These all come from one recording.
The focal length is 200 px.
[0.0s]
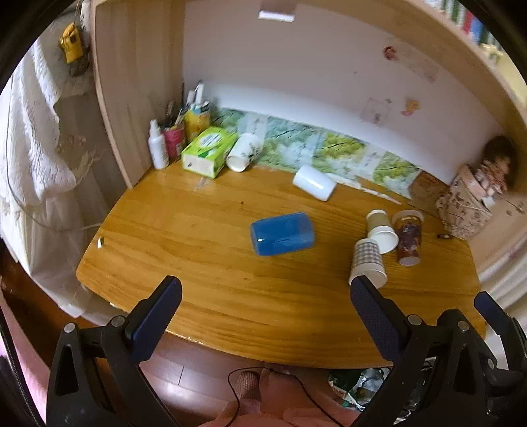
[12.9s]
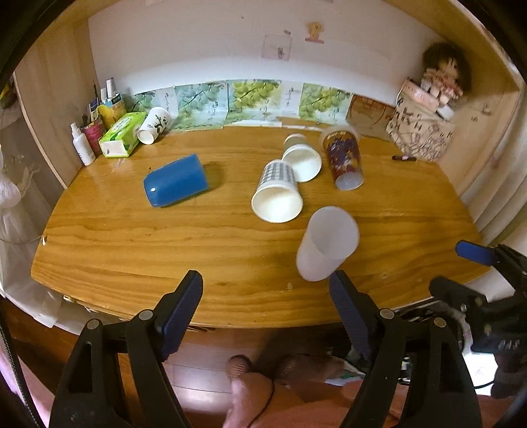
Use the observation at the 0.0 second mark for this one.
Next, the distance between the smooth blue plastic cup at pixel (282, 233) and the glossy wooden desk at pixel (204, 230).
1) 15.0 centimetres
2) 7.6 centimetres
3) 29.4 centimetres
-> 1)
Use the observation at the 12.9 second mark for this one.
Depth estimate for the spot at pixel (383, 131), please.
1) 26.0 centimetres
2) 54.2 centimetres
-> 2)
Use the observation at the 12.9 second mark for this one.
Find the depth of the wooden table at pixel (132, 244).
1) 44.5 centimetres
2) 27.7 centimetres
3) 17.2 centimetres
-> 2)
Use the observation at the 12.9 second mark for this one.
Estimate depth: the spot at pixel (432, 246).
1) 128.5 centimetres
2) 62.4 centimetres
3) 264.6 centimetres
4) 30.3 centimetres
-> 4)
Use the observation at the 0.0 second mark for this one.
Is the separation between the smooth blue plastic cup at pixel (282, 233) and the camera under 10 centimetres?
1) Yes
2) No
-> 2)
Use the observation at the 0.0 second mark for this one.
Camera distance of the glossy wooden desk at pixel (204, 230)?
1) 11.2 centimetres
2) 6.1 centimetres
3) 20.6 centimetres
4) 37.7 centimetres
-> 4)
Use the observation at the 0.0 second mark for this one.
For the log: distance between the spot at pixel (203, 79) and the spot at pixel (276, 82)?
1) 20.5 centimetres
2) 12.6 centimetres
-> 1)
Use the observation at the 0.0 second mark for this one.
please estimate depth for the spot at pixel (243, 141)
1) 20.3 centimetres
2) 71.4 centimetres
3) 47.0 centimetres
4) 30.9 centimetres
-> 3)
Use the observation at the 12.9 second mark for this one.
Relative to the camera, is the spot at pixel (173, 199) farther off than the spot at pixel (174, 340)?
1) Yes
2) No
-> 1)
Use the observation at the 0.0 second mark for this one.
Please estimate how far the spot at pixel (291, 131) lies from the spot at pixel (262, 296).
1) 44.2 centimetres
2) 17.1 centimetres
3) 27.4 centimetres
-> 1)
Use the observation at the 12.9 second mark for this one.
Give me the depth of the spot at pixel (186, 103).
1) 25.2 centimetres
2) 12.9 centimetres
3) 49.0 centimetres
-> 3)
